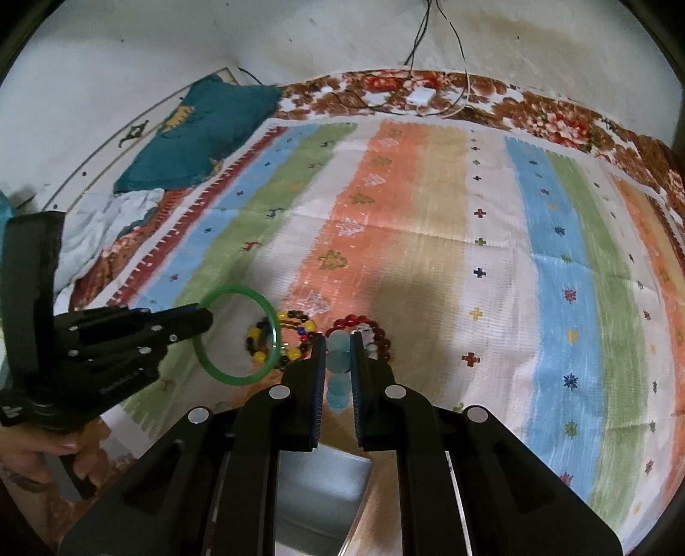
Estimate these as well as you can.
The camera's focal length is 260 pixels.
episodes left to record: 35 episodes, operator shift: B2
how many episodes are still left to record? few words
35 episodes
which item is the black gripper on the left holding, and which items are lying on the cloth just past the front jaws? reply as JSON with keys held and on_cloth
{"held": "green ring", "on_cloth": ["yellow and black beaded bracelet", "red and white beaded bracelet"]}
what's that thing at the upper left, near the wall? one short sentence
It's a dark teal pillow or cushion.
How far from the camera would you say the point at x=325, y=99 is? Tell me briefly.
Roughly 75.1 cm from the viewpoint.
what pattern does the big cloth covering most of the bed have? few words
multicolored stripes with small motifs
